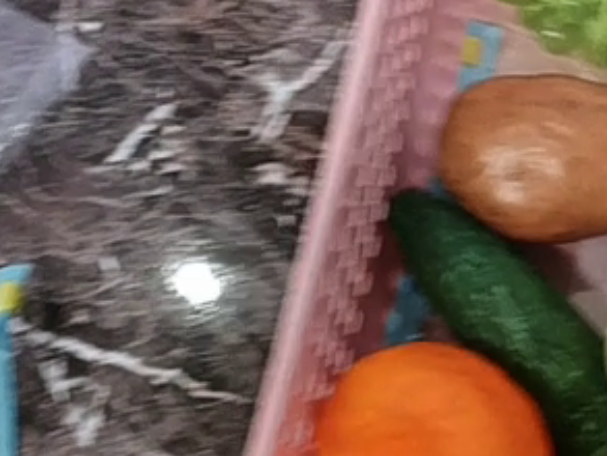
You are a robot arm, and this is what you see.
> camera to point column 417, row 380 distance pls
I'd estimate 202 millimeters.
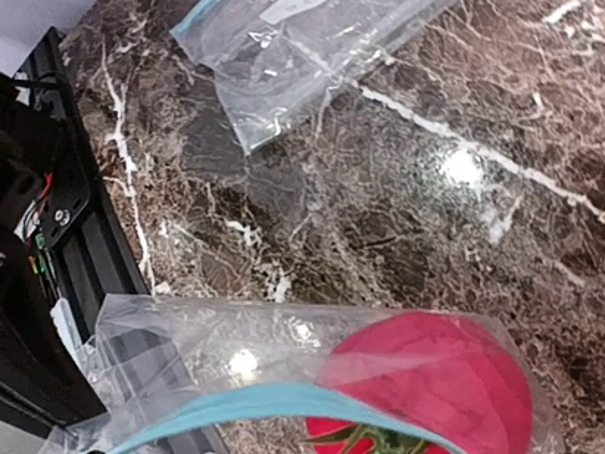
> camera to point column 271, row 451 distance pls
I'd estimate 258 millimeters.
